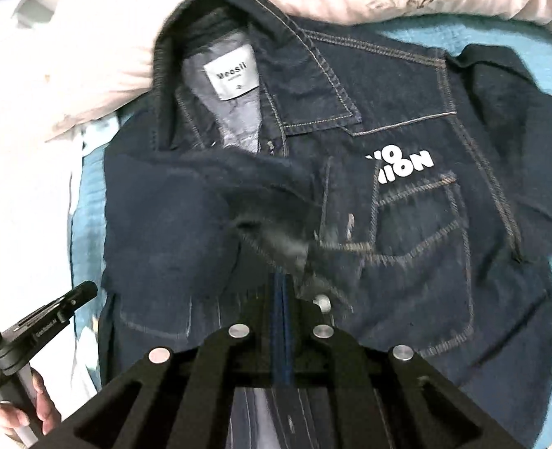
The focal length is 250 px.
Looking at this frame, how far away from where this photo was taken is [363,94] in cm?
18.8

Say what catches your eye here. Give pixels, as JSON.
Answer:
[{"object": "dark navy denim jacket", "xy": [399, 213]}]

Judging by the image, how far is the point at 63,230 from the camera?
0.360 metres

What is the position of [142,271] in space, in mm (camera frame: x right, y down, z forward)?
(-148, 53, 255)

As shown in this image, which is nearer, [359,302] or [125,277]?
[359,302]

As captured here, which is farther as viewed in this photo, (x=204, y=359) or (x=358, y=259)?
(x=358, y=259)

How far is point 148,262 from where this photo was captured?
0.251m

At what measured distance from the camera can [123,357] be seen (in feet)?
0.878

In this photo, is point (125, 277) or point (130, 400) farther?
point (125, 277)

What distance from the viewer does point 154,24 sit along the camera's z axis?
0.585 feet

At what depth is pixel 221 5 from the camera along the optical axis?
16.9 centimetres

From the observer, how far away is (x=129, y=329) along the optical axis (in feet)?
0.867

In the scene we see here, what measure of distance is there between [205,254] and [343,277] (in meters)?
0.119

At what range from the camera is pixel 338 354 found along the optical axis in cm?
6.8

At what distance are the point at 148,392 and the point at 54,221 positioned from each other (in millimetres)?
507

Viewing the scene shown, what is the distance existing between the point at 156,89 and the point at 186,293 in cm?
20.6

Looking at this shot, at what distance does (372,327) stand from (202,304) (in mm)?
152

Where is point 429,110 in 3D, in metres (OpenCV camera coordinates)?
(0.133, -0.097, 0.176)
